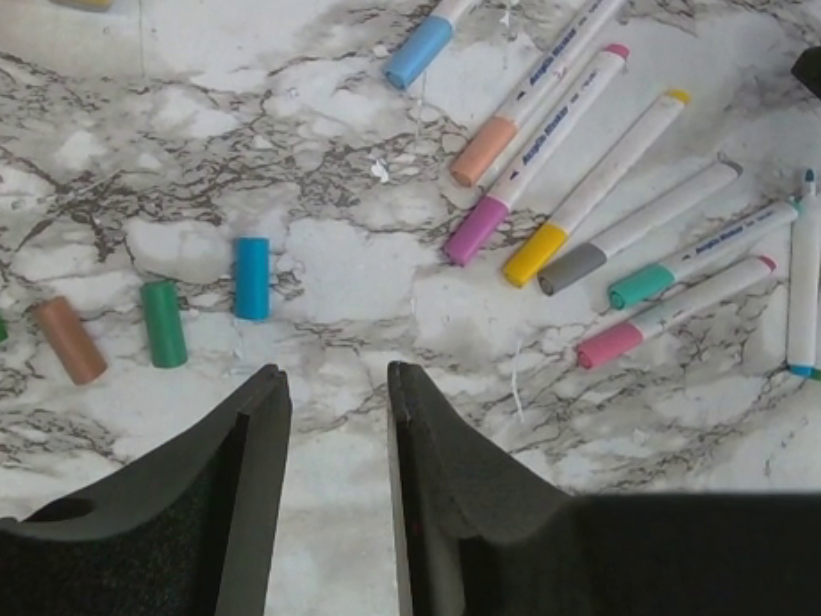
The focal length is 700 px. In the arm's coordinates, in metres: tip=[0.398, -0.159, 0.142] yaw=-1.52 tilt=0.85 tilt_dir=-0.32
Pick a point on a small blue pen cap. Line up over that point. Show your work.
Small blue pen cap: at (250, 308)
Where the gripper would land: (224, 310)
Error right in the image ≈ 0.008 m
Error up in the image ≈ 0.001 m
Image right, in the arm's axes = (cos(yaw), sin(yaw)) = (cos(-1.52), sin(-1.52)) = (0.051, -0.999)
Image up, in the arm's axes = (-sin(yaw), cos(yaw)) = (0.999, 0.051)
Move = error right × image right + error up × image up = 0.008 × (0.051, -0.999) + 0.001 × (0.999, 0.051) = (0.001, -0.008) m
New position = tip + move = (0.398, -0.159) + (0.001, -0.008) = (0.399, -0.167) m
Length of the move = √(0.001² + (-0.008)²) = 0.008 m
Lined up to begin with (within 0.02 m)? 0.008 < 0.02, so yes
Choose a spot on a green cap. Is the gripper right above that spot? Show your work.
Green cap: at (159, 295)
Where the gripper would land: (224, 310)
Error right in the image ≈ -0.024 m
Error up in the image ≈ 0.007 m
Image right, in the arm's axes = (cos(yaw), sin(yaw)) = (cos(-1.52), sin(-1.52)) = (0.051, -0.999)
Image up, in the arm's axes = (-sin(yaw), cos(yaw)) = (0.999, 0.051)
Move = error right × image right + error up × image up = -0.024 × (0.051, -0.999) + 0.007 × (0.999, 0.051) = (0.006, 0.024) m
New position = tip + move = (0.398, -0.159) + (0.006, 0.024) = (0.404, -0.135) m
Length of the move = √(0.006² + 0.024²) = 0.025 m
Lined up (within 0.02 m)? 0.025 ≥ 0.02, so no
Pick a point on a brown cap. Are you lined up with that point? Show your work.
Brown cap: at (56, 318)
Where the gripper would land: (224, 310)
Error right in the image ≈ -0.058 m
Error up in the image ≈ 0.001 m
Image right, in the arm's axes = (cos(yaw), sin(yaw)) = (cos(-1.52), sin(-1.52)) = (0.051, -0.999)
Image up, in the arm's axes = (-sin(yaw), cos(yaw)) = (0.999, 0.051)
Move = error right × image right + error up × image up = -0.058 × (0.051, -0.999) + 0.001 × (0.999, 0.051) = (-0.002, 0.058) m
New position = tip + move = (0.398, -0.159) + (-0.002, 0.058) = (0.396, -0.101) m
Length of the move = √((-0.002)² + 0.058²) = 0.058 m
Lined up (within 0.02 m)? 0.058 ≥ 0.02, so no
